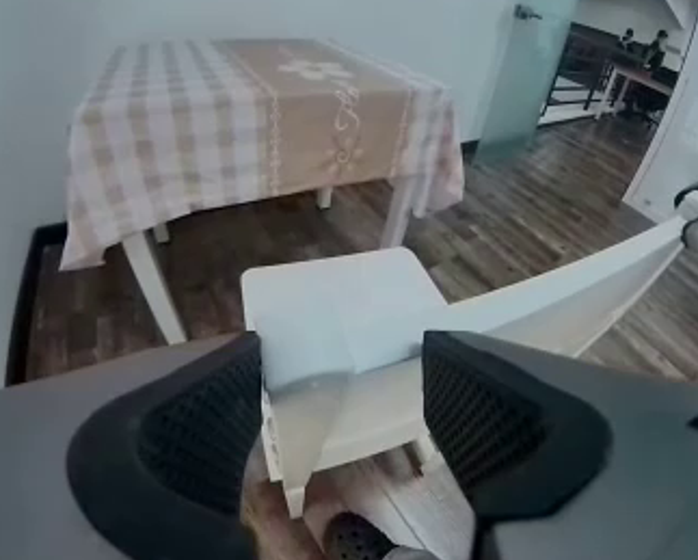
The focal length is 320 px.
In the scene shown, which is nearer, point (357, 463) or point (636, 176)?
point (357, 463)

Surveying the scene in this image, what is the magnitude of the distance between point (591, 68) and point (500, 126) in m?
2.51

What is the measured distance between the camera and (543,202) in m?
1.72

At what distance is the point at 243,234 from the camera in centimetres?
127.7

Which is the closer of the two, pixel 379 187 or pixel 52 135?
pixel 52 135

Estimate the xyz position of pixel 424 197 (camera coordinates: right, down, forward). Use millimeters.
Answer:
(220, -228, 903)

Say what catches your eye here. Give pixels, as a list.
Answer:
- chair (340, 312)

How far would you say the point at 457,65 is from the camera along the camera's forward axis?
141.9 centimetres

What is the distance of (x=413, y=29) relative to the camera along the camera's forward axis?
114.5 cm

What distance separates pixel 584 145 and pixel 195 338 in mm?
3279

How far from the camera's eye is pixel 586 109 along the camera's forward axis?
3.06 m

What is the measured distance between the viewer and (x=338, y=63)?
690 mm

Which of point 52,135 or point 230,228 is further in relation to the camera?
point 230,228

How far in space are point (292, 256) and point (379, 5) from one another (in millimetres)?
1091

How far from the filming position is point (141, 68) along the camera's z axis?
530 millimetres

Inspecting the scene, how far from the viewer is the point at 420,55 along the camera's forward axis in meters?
1.26

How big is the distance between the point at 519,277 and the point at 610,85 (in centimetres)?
356.0

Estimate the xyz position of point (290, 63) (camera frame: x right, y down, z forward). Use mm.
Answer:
(-142, -507, 647)
